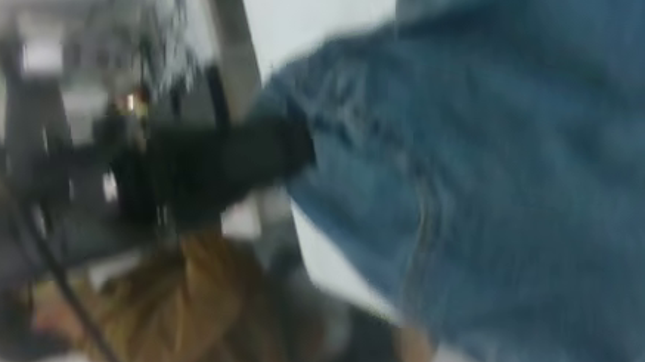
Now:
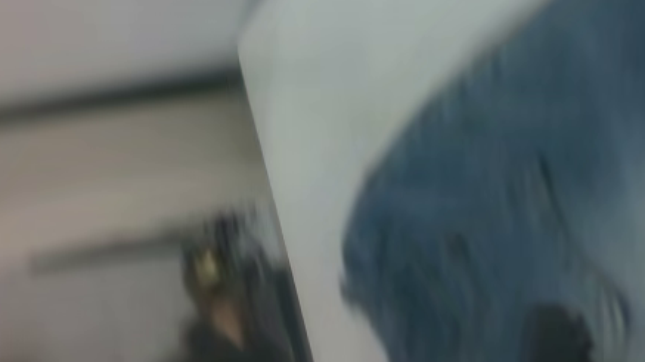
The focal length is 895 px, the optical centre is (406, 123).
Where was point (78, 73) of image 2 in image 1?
out of view
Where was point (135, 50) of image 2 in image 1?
out of view
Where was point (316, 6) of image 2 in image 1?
out of view
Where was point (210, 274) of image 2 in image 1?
[134, 104]
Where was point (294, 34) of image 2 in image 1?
out of view
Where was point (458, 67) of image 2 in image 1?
out of view
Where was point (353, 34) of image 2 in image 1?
out of view
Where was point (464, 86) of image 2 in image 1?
out of view
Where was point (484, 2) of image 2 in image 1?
out of view
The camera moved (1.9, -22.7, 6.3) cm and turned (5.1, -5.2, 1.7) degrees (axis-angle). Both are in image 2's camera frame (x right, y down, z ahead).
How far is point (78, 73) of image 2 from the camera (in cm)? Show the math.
Match in image 1: out of view, so can't triangulate
Depth ≈ 80.2 cm
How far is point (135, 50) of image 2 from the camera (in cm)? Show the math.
Match in image 1: out of view, so can't triangulate
Depth ≈ 76.9 cm
